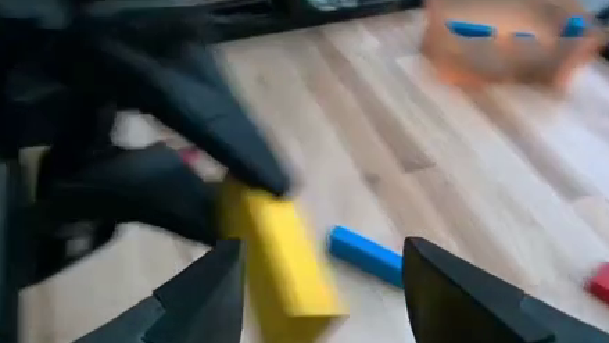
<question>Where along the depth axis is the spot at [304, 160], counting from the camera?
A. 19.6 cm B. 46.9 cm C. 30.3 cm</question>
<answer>B</answer>
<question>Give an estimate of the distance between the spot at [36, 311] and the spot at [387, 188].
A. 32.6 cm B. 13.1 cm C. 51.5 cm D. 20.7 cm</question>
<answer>A</answer>
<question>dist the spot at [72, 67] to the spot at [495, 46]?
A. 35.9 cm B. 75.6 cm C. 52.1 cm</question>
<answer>C</answer>
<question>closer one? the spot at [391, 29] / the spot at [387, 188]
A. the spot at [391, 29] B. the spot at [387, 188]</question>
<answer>B</answer>
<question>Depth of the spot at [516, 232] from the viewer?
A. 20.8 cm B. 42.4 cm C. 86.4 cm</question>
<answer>B</answer>
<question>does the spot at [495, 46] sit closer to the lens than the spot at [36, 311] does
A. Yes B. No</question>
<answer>B</answer>
